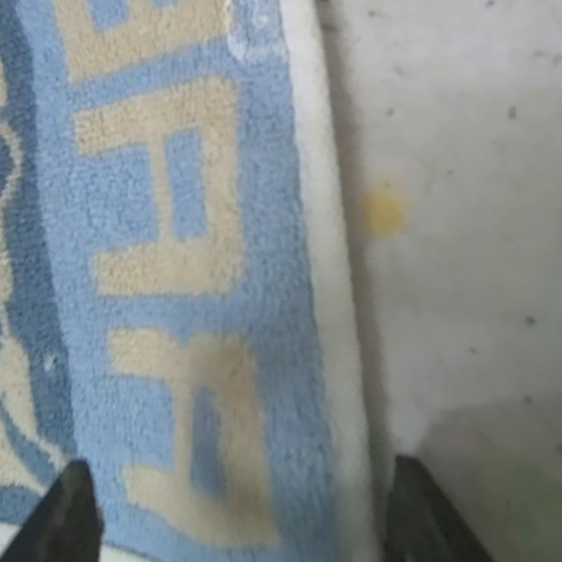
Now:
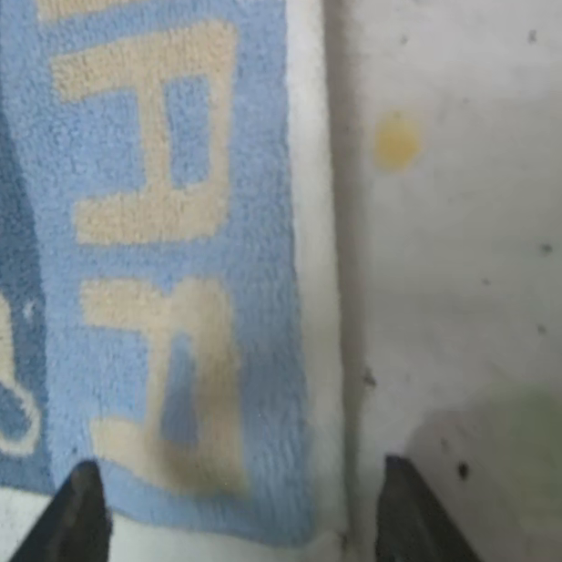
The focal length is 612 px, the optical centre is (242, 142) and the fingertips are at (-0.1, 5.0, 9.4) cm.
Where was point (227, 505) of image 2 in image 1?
[258, 558]
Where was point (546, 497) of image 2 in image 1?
out of view
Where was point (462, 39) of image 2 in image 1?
[446, 113]
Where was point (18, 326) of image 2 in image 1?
[38, 380]
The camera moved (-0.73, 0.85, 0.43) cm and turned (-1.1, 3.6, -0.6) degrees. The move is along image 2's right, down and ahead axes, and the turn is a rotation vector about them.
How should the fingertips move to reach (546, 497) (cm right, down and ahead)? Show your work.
Match in image 1: out of view, so can't triangulate
Depth by eye ≈ 8.7 cm
Right of the camera ≈ 4.3 cm
Down from the camera ≈ 4.7 cm
From the fingertips = (right, down, depth) - fingertips = (4.3, 4.7, 8.7) - (-0.1, 5.0, 9.4) = (4.4, -0.3, -0.7) cm
Between the fingers? maybe
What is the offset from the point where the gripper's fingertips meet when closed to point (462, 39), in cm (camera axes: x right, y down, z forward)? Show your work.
Match in image 1: (446, 113)
Lens distortion: small
Without the rotation = (446, 113) rotated by (1.1, -3.6, 0.6) degrees = (405, 104)
Parallax in y = 104 - 39 = 65 px
Pixels from centre = 104 - 142 = -38 px
Depth = (focal length * move down - pixels from centre * move ahead) / parallax = (612 * 0.85 - (-38) * 0.43) / 65 = (520.2 - (-16.34)) / 65 = 536.54 / 65 = 8.3 cm
Right of the camera = (x - centre x) * depth / focal length = (462 - 242) * 8.3 / 612 = 3.0 cm
Down from the camera = (y - centre y) * depth / focal length = (39 - 142) * 8.3 / 612 = -1.4 cm
From the fingertips = (right, down, depth) - fingertips = (3.0, -1.4, 8.3) - (-0.1, 5.0, 9.4) = (3.1, -6.4, -1.1) cm
Between the fingers? no
